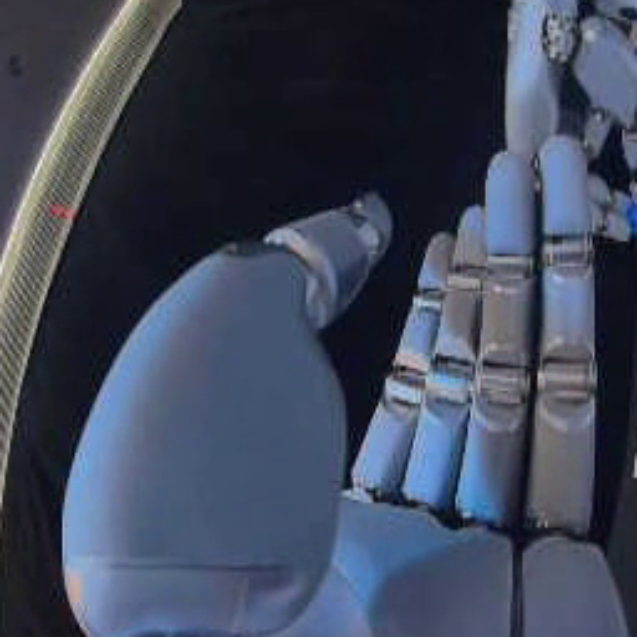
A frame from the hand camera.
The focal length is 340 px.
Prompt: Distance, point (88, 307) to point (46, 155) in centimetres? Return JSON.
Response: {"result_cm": 47.0}

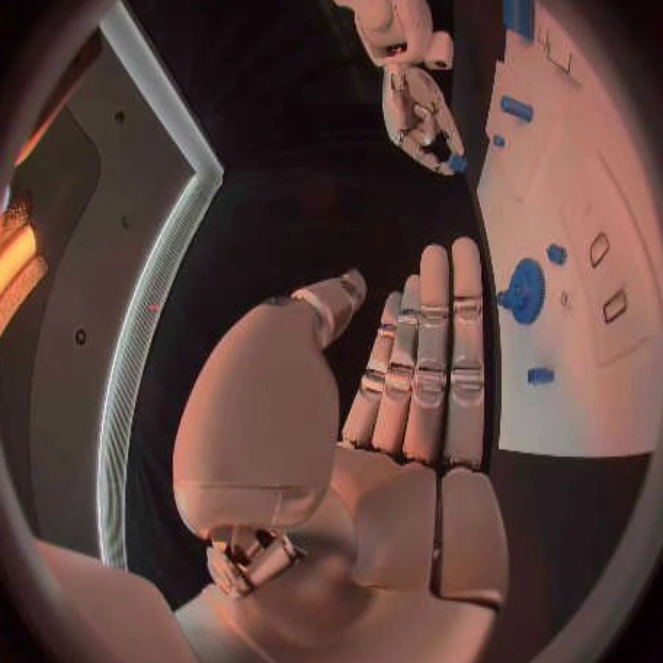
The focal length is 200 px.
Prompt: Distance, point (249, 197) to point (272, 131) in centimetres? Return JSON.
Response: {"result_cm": 38.5}

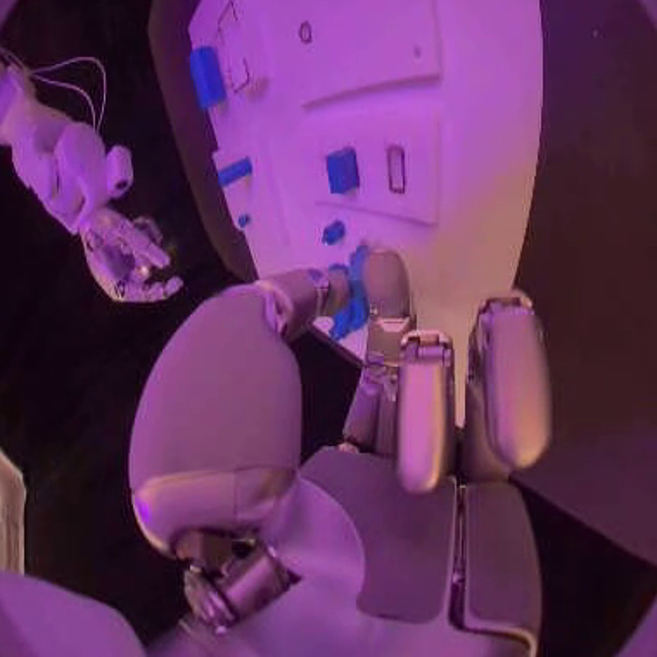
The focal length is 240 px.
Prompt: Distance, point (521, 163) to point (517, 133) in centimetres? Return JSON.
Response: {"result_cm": 1.2}

